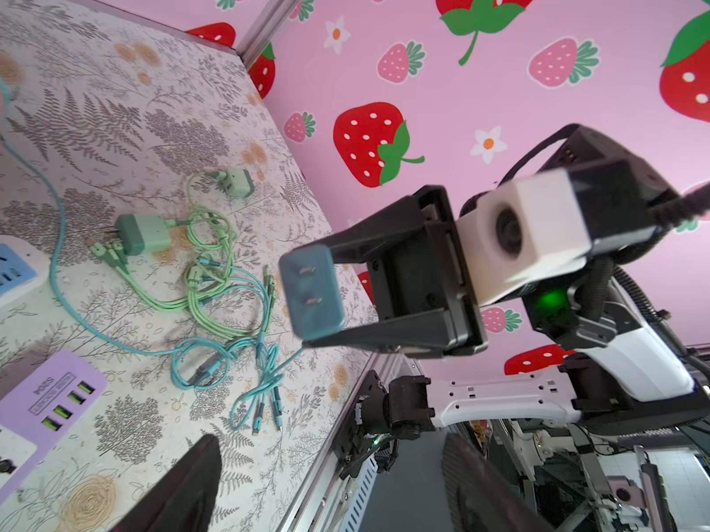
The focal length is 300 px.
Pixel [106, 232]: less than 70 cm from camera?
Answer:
Yes
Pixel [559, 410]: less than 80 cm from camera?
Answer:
Yes
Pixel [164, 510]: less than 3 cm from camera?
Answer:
No
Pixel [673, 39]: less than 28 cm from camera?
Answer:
No
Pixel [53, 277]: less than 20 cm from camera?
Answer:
No
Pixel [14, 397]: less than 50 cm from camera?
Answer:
Yes
